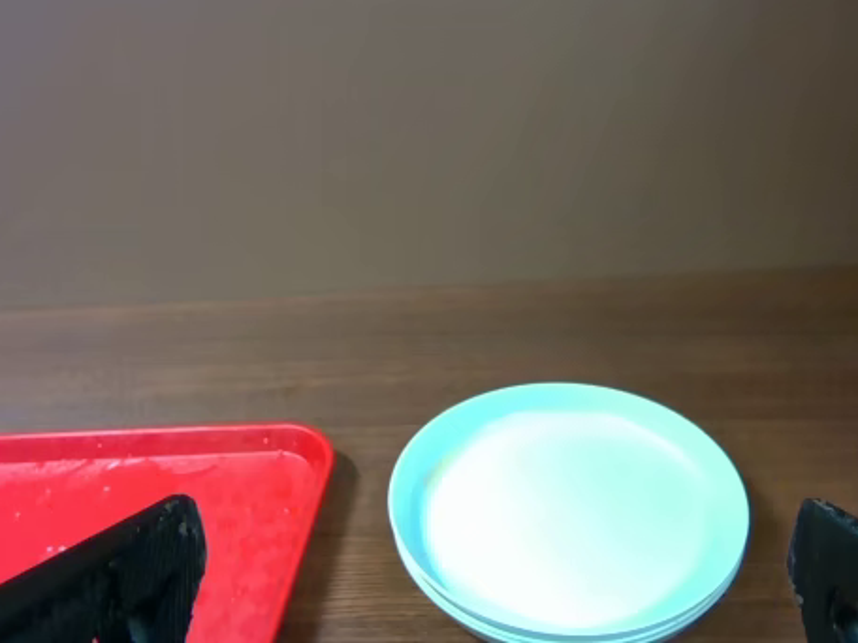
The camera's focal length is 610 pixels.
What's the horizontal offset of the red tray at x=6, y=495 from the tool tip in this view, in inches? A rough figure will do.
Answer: 12 in to the left
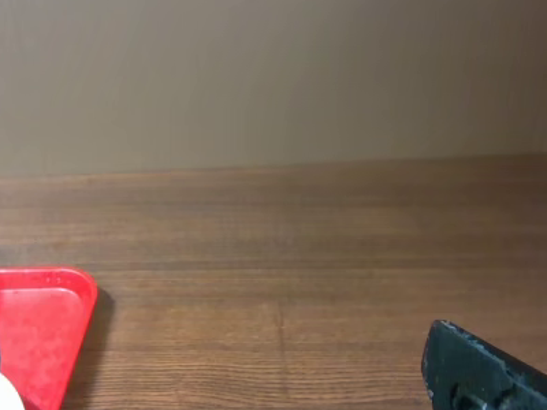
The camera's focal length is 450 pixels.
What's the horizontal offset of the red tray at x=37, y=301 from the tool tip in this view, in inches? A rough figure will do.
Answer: 6 in to the left
